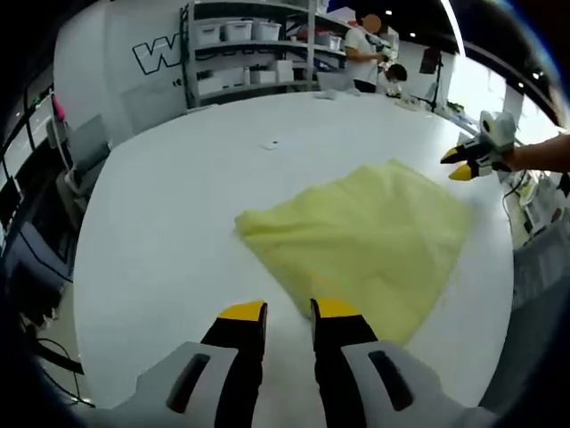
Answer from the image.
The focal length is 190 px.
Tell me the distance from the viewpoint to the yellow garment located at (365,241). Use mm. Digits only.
211
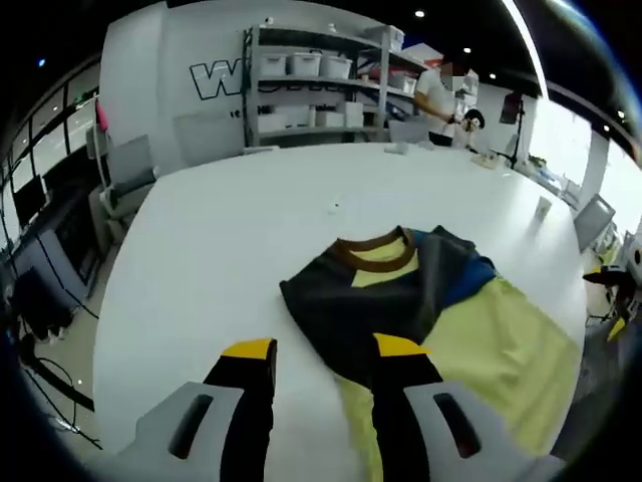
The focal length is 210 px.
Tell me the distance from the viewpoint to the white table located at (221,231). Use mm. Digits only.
360
